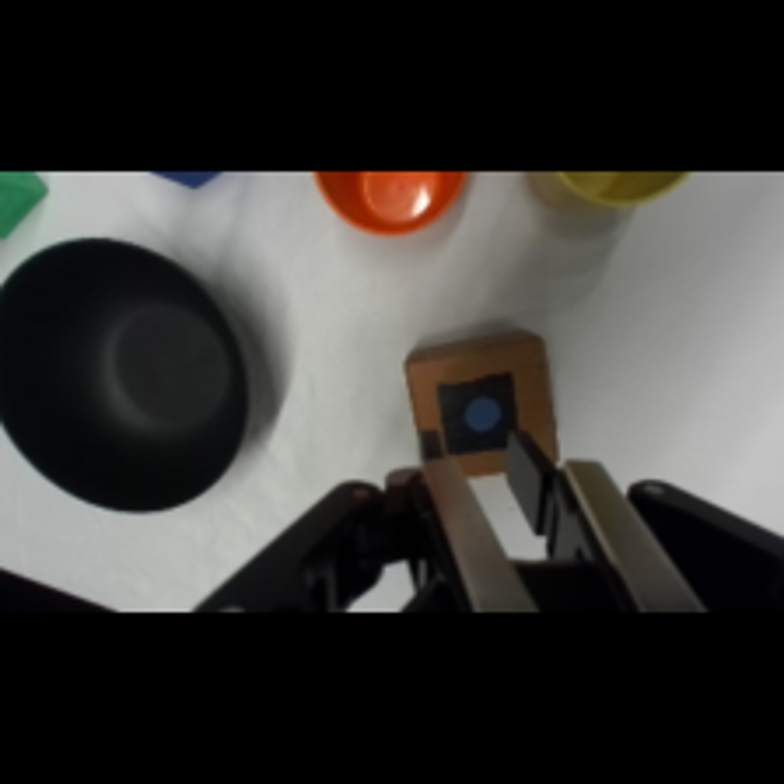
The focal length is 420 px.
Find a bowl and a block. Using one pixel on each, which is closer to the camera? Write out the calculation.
Bowl: at (124, 383), depth ~ 31.8 cm
Block: at (467, 397), depth ~ 25.6 cm
Depths: 25.6 < 31.8
Answer: block
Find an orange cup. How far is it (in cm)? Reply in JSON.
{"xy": [376, 201], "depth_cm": 27.2}
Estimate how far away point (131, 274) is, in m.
0.278
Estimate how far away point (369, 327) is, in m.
0.296
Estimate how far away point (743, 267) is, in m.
0.267
